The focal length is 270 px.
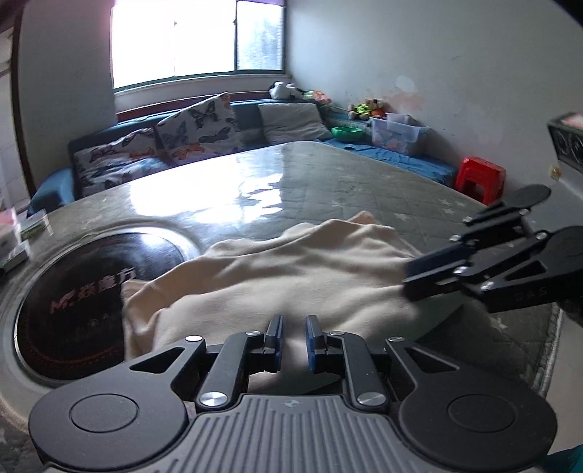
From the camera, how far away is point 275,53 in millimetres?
2597

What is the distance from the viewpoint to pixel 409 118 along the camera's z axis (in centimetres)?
176.1

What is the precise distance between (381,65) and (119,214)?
2.442 m

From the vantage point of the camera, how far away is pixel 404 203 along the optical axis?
15.56 inches

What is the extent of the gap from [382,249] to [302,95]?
2554 mm

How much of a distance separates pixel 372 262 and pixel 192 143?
73.78 inches

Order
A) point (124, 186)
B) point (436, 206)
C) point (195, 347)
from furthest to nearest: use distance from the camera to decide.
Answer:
point (124, 186) > point (436, 206) > point (195, 347)

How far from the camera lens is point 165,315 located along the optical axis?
0.170 metres

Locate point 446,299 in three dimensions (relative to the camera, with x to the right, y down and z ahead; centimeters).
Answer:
(12.3, 3.5, 19.1)

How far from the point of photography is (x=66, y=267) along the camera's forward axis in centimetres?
25.5

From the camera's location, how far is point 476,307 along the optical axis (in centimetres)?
21.0

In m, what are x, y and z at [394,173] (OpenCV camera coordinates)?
(0.214, -0.176, 0.520)

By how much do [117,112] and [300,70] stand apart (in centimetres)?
204.8

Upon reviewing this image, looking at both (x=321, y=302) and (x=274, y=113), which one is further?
(x=274, y=113)

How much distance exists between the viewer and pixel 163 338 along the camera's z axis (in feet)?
0.497

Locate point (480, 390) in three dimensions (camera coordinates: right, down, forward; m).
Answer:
(0.051, 0.036, 0.054)

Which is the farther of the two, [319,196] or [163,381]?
[319,196]

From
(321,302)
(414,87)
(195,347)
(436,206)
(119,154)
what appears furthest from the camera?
(414,87)

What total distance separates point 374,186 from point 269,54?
315.6cm

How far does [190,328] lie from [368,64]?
2652 millimetres

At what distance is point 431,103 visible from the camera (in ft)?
5.493

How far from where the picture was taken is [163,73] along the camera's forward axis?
2.034m

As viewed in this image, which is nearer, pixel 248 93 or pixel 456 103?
pixel 456 103
